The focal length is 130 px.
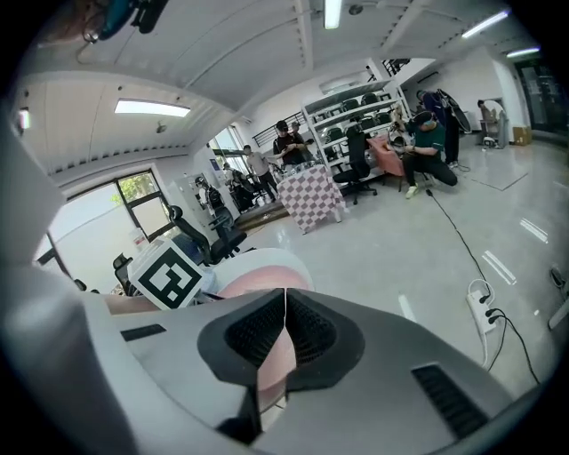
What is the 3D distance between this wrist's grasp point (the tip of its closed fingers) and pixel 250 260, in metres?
0.36

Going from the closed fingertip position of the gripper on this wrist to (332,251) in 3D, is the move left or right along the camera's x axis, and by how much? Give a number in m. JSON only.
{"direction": "right", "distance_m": 0.474}

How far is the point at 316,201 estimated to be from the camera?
1590 mm

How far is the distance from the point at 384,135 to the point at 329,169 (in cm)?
119.4

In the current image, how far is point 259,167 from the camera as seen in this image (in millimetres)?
3073

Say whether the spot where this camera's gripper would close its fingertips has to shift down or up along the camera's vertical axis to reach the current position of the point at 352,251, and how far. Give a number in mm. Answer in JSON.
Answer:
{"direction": "down", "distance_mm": 216}

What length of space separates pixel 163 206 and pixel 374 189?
14.495 feet

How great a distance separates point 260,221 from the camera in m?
2.97

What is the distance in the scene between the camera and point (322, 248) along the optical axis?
1.43 m

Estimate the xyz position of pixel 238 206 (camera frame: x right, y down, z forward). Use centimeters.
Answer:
(-149.6, -53.3, 413.2)

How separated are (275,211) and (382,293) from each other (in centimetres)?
261.8

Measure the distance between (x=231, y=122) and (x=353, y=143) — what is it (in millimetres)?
2806

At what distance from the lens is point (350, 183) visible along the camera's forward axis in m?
2.07

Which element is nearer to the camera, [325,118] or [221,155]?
[325,118]

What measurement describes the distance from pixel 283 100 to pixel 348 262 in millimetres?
8073

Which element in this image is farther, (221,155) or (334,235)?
(221,155)

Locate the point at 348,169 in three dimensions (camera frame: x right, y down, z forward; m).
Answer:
(1.115, -0.970, 2.196)

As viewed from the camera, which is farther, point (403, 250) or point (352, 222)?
point (352, 222)

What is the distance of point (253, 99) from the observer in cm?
231.4

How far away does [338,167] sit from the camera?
2178 millimetres

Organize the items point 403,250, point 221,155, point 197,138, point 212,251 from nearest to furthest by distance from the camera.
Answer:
point 403,250, point 212,251, point 197,138, point 221,155

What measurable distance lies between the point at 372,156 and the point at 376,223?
1.38 meters

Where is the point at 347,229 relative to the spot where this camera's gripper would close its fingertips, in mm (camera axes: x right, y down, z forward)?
(725, 21, 1388)

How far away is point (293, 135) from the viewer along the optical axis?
210.0cm

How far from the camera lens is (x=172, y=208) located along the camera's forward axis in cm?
124.1

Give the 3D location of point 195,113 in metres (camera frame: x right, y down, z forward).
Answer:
(-1.870, -2.275, 1.999)

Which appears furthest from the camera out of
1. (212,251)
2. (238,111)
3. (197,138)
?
(197,138)
